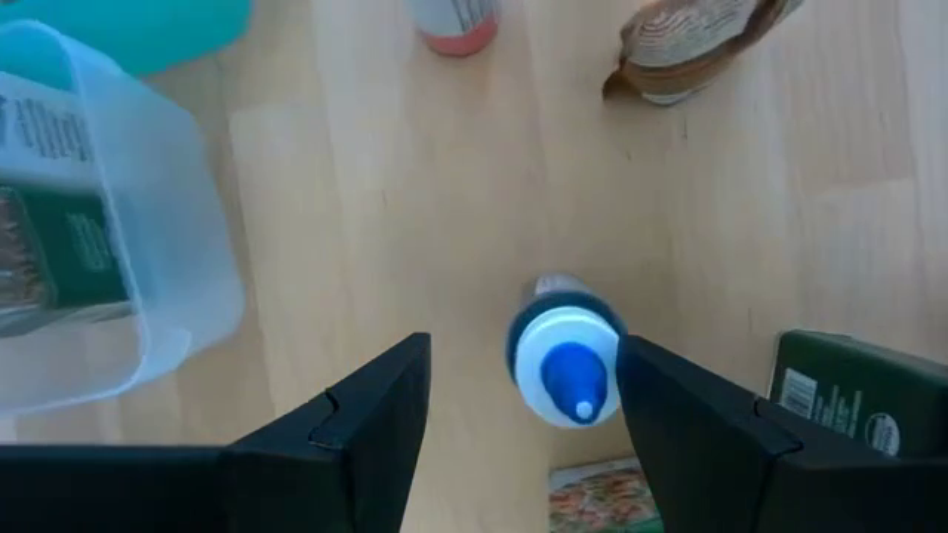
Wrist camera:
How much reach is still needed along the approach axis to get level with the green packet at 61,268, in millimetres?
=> 40
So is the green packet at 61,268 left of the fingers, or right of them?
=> left
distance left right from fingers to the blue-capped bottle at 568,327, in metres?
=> right by 0.01
